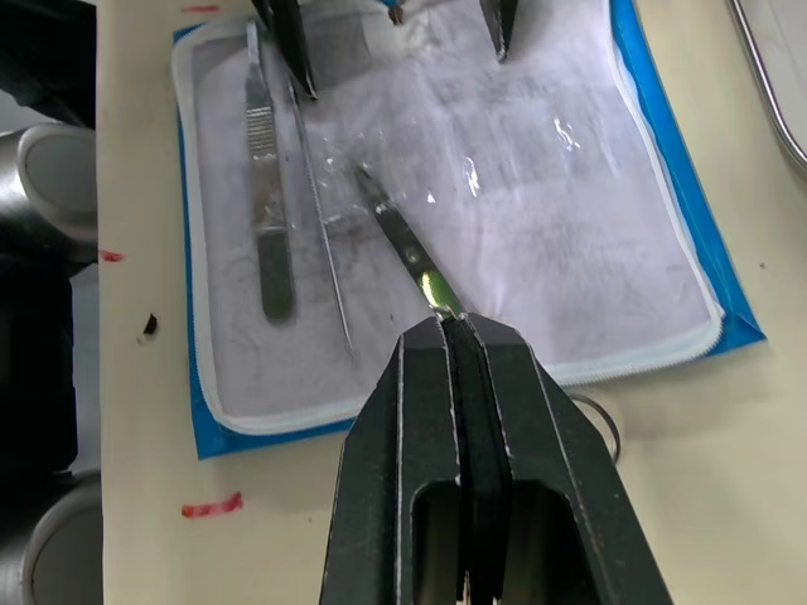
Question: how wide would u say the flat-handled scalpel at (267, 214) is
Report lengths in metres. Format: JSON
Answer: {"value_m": 0.012}

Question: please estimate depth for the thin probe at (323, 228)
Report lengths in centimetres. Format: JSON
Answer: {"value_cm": 17.5}

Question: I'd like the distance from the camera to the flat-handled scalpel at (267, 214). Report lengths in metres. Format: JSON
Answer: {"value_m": 0.177}

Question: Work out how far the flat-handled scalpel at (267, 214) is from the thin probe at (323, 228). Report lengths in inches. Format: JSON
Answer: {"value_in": 0.8}

